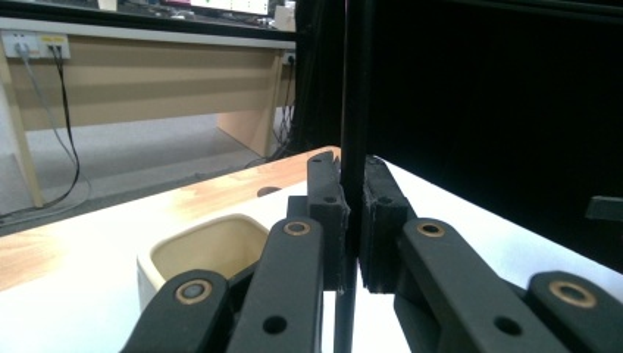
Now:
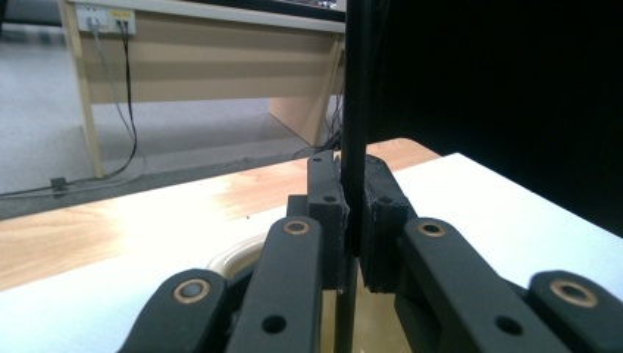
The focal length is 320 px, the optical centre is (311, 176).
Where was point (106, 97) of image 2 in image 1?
[41, 123]
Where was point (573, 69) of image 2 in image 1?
[474, 77]
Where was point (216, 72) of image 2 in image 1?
[159, 92]
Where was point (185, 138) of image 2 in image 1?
[132, 159]
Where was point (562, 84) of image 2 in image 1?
[467, 90]
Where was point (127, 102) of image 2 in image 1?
[65, 126]
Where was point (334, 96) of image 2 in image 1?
[279, 108]
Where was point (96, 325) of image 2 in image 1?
[58, 318]
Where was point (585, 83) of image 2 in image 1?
[484, 88]
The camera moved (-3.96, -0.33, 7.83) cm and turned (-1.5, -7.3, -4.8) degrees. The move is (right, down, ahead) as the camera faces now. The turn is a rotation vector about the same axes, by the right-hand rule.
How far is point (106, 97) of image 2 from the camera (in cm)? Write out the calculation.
Match in image 1: (41, 123)
Lens distortion: small
Corrected for the turn = (41, 123) rotated by (1.5, 7.3, 4.8) degrees = (108, 101)
Disparity in y = 101 − 97 = 4 px, too small to triangulate
Depth by eye ≈ 127.6 cm
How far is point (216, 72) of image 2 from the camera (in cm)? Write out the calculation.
Match in image 1: (159, 92)
Lens distortion: small
Corrected for the turn = (159, 92) rotated by (1.5, 7.3, 4.8) degrees = (213, 77)
Disparity in y = 77 − 72 = 5 px, too small to triangulate
Depth by eye ≈ 146.4 cm
